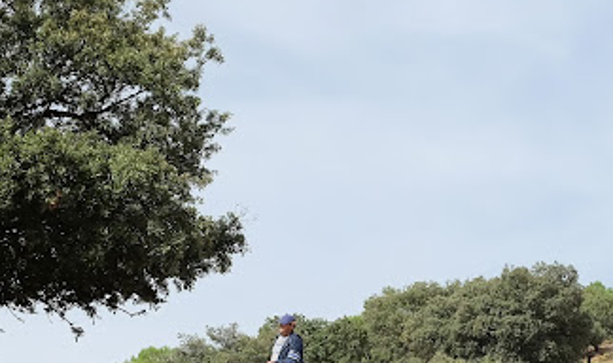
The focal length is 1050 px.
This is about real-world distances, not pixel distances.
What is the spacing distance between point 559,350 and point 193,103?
54586 mm

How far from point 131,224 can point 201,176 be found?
2760 mm

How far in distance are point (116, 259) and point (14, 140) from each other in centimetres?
290

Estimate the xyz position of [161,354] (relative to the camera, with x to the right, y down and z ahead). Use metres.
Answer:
(-10.43, 12.51, 74.79)

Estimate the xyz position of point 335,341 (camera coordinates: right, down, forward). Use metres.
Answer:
(1.68, 9.25, 60.81)

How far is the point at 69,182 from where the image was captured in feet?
52.0

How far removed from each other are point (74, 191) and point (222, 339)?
198 ft

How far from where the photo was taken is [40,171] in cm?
1531

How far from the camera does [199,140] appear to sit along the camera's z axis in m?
19.4

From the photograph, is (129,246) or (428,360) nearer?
(129,246)

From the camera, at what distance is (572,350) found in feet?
229

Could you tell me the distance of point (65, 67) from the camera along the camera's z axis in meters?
17.9

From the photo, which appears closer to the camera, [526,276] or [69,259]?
[69,259]

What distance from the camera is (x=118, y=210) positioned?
16356mm

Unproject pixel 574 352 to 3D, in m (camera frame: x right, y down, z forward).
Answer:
(17.43, 11.24, 70.37)

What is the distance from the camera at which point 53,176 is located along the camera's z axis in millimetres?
15653

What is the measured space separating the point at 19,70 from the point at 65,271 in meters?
3.57

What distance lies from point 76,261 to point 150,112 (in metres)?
3.13

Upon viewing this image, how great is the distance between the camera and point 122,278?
59.8 ft

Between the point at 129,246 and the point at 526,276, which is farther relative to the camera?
the point at 526,276

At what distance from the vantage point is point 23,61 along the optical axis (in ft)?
58.4
